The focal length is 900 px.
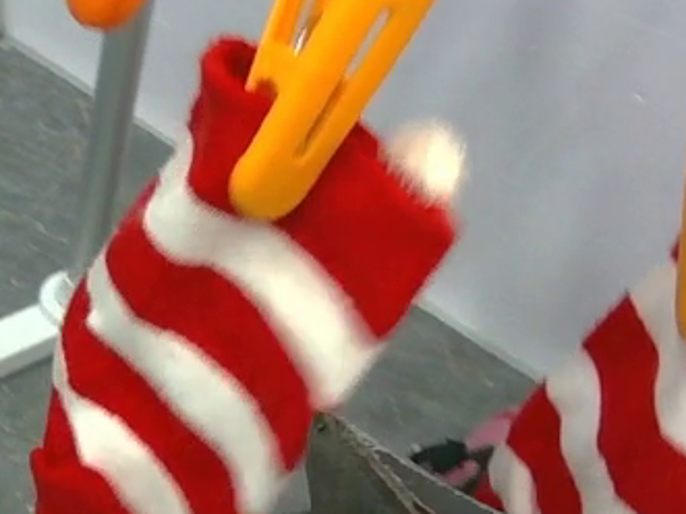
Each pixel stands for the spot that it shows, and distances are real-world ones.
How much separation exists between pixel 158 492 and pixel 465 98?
1.725 feet

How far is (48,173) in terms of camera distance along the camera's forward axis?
0.71 metres

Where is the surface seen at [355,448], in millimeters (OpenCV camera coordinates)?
(1, 26, 124)

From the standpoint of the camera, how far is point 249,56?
164mm

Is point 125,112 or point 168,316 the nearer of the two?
point 168,316

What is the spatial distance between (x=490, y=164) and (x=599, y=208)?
0.08 m

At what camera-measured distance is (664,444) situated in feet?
0.64

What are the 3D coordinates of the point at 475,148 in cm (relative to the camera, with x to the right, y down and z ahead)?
(8.8, -7.5, 67.1)

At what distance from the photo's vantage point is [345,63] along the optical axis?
0.14 metres

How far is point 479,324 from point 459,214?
8.4 centimetres

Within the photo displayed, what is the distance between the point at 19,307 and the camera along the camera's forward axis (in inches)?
23.03

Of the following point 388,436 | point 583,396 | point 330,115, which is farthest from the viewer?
point 388,436

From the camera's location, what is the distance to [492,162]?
0.67 m

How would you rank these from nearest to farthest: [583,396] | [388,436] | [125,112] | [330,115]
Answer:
[330,115] → [583,396] → [125,112] → [388,436]

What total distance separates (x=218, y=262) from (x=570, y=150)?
19.95 inches

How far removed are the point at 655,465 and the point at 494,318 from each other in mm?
513

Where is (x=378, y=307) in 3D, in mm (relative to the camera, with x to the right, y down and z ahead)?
(5, 9, 158)

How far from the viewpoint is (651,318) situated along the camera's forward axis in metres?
0.20

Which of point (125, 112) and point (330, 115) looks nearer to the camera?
point (330, 115)

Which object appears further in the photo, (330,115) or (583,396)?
(583,396)

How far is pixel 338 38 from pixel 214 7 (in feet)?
2.08

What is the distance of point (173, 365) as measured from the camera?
16.6 centimetres

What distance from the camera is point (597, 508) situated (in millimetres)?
208
